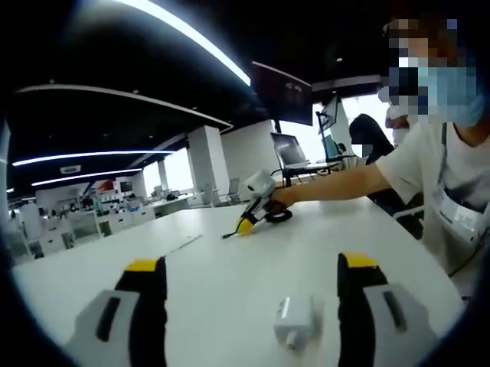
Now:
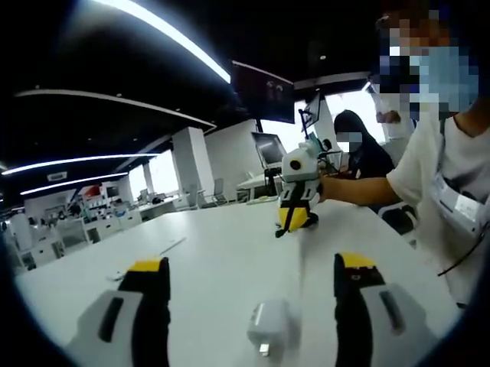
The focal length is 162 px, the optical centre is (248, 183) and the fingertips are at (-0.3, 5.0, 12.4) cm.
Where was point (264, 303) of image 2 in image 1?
[290, 297]
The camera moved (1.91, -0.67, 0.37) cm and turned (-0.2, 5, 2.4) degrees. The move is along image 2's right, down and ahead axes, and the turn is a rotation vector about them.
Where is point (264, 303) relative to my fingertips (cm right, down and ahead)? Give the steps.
Same point in image 1: (290, 297)
Lens distortion: too large to triangulate
Estimated depth ≈ 13.7 cm
Right of the camera ≈ 1.7 cm
Down from the camera ≈ 12.8 cm
Offset = (right, down, depth) − fingertips = (1.7, 12.8, 13.7) − (-0.3, 5.0, 12.4) = (2.0, 7.8, 1.3) cm
Would closing now pinch that exact spot? no
